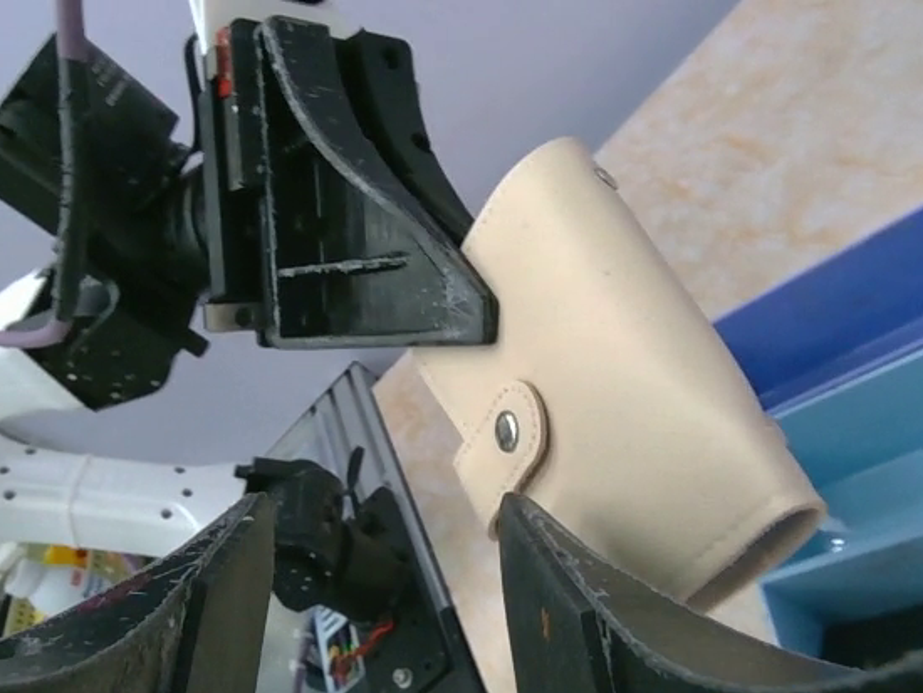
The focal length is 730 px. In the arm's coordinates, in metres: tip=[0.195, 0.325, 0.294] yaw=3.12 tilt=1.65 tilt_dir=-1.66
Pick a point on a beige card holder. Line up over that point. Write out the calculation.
Beige card holder: pixel (611, 420)
Where the gripper would land: below the image
Gap right in the image ≈ 0.043 m
Gap up in the image ≈ 0.013 m
Image right, in the arm's axes = (cos(yaw), sin(yaw)) = (cos(3.12), sin(3.12)) = (-1.000, 0.022)
Image up, in the arm's axes = (-sin(yaw), cos(yaw)) = (-0.022, -1.000)
Move = gap right × image right + gap up × image up = 0.043 × (-1.000, 0.022) + 0.013 × (-0.022, -1.000) = (-0.043, -0.012) m
Goal = tip + move = (0.195, 0.325) + (-0.043, -0.012) = (0.152, 0.313) m
Distance to move = √((-0.043)² + (-0.012)²) = 0.045 m
Lined up before the move (within 0.02 m)? 0.045 ≥ 0.02, so no
